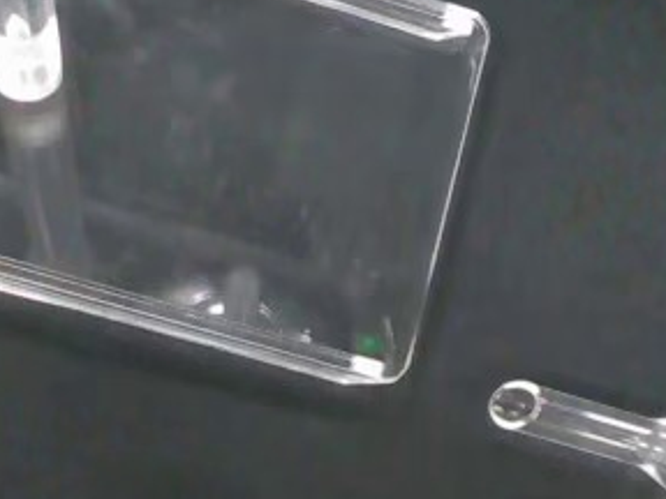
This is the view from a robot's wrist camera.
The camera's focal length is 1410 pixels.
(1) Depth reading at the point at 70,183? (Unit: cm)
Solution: 31.9 centimetres.
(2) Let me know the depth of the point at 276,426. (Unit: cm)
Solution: 30.8 centimetres.
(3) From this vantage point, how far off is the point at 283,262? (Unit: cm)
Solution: 32.0 centimetres.
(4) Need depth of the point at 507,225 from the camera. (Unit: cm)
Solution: 33.1 centimetres.
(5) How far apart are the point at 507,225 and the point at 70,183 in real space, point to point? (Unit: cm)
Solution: 10.0 centimetres.
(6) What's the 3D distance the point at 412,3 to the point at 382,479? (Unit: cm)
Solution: 11.7 centimetres.
